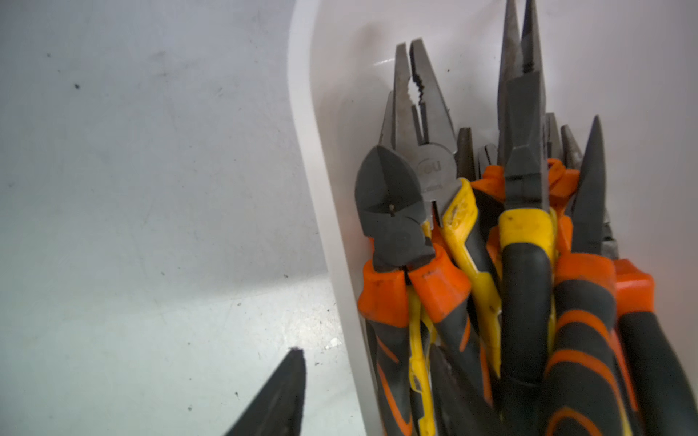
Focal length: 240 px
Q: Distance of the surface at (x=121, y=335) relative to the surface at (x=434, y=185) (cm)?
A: 16.2
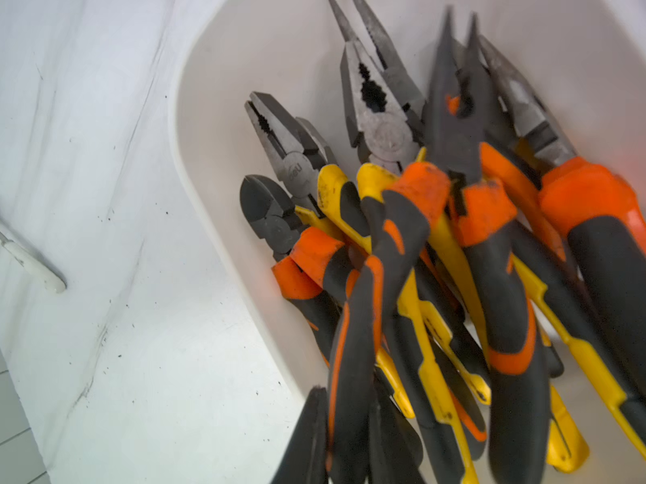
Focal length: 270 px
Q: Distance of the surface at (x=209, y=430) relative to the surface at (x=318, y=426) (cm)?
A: 22.9
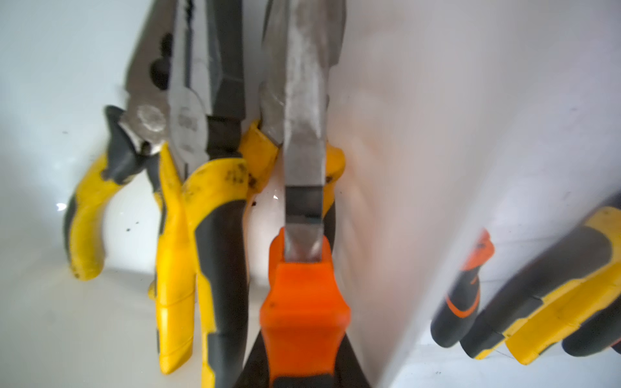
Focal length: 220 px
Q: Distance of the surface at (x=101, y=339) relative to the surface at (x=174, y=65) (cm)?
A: 14.7
